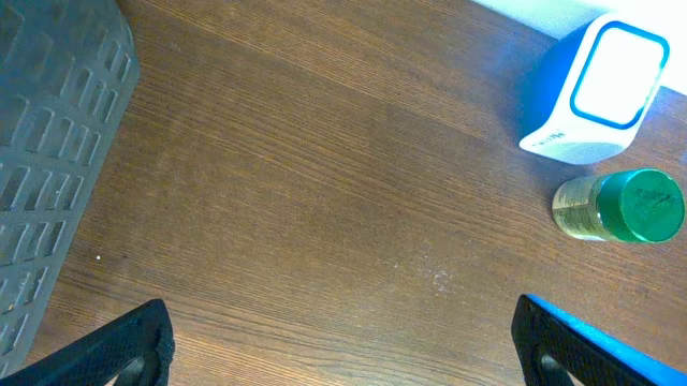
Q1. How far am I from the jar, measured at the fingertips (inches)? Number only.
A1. 12.4

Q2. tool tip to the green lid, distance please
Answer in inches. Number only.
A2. 13.0

